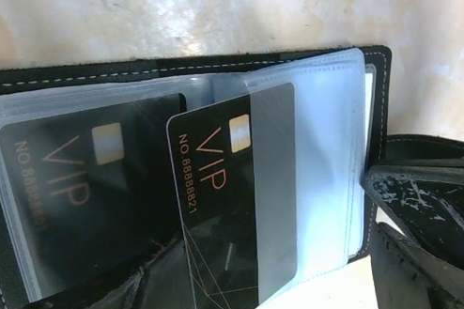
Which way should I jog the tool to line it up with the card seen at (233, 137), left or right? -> left
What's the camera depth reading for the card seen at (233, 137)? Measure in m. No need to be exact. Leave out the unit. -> 0.13
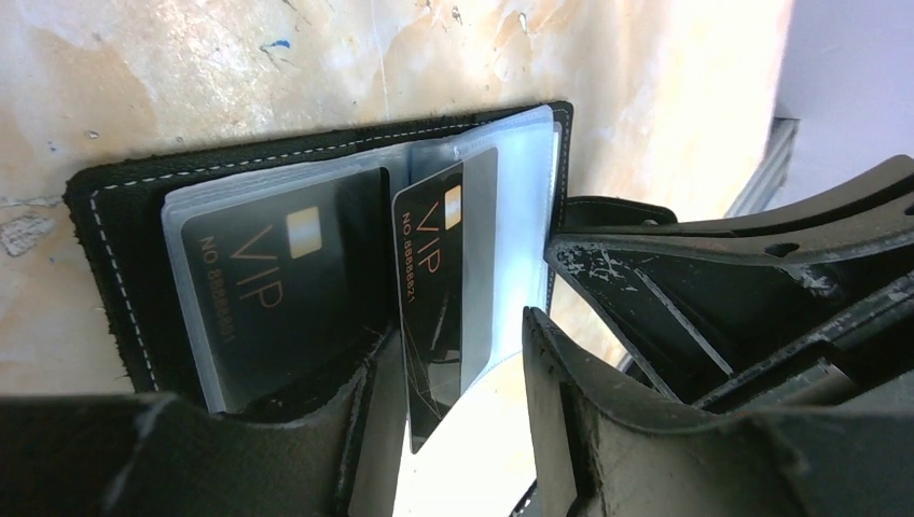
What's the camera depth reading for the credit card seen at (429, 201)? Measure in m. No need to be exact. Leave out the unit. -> 0.12
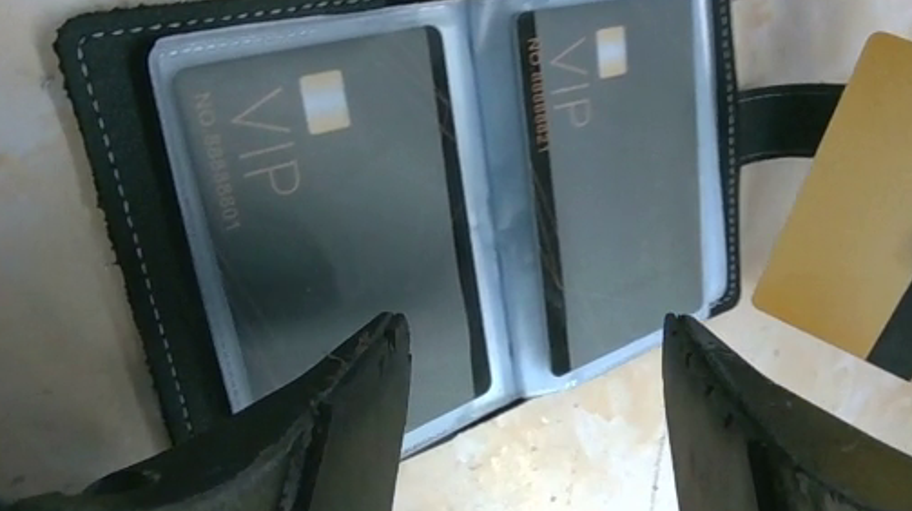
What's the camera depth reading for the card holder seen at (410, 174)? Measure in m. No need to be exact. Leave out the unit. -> 0.16
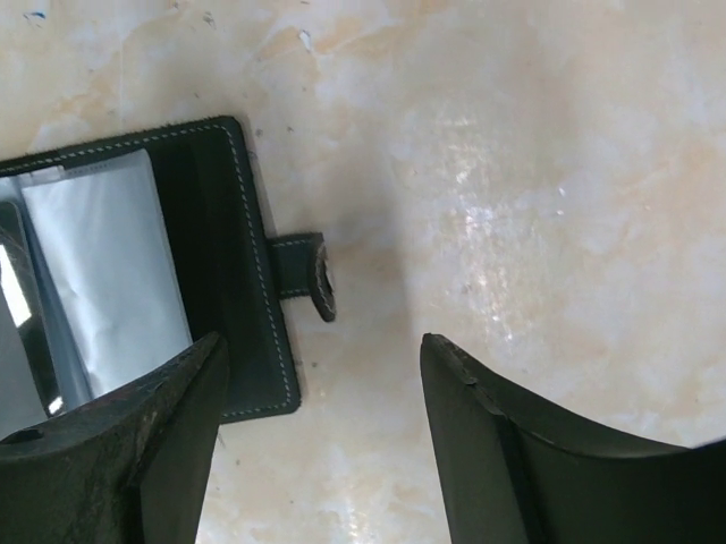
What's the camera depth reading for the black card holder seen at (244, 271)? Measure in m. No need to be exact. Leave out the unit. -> 0.17
